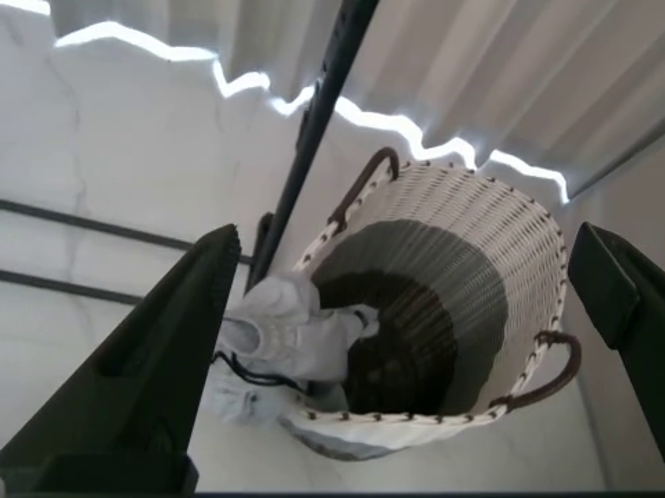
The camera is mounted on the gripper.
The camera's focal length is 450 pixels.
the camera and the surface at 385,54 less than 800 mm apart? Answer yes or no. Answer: no
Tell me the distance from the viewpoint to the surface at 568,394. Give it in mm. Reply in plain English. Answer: 1050 mm or so.
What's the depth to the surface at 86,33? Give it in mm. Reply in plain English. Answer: Depth: 1173 mm.
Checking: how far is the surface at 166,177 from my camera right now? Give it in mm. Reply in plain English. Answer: About 1044 mm from the camera.
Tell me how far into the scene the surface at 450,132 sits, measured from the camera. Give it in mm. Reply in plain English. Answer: I'd estimate 1324 mm.
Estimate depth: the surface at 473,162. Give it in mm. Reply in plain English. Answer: I'd say 1375 mm.
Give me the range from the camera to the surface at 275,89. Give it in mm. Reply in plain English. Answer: Roughly 1256 mm from the viewpoint.
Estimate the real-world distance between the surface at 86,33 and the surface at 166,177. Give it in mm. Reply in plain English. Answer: 472 mm or so.
